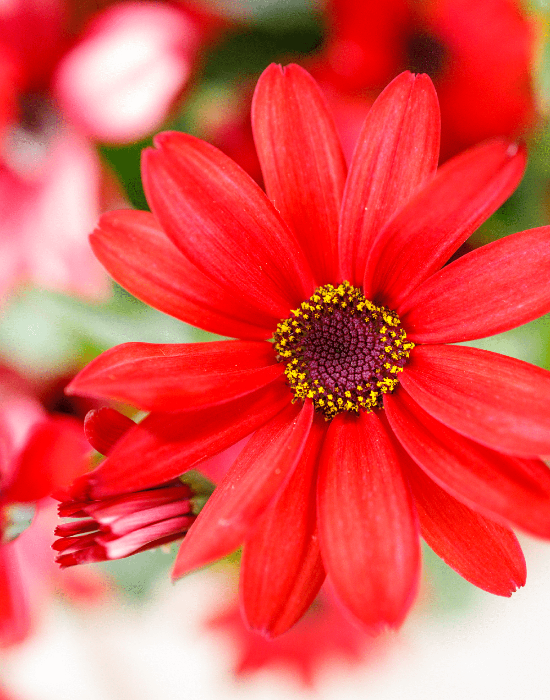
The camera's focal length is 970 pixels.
the flower disc florets aperture needed: 1.3 cm
the curled petal at [387, 166] distance from lens: 8.8 cm
the red petal at [368, 522] - width: 0.8 cm
Euclidean distance the curled petal at [387, 166] to the flower disc florets at [341, 350]: 2.0 cm
the red petal at [368, 522] estimated length: 1.9 cm
distance camera to the flower disc florets: 9.9 cm
camera range to the red petal at [368, 522]: 8.5 cm
the curled petal at [387, 166] overall length: 2.0 cm
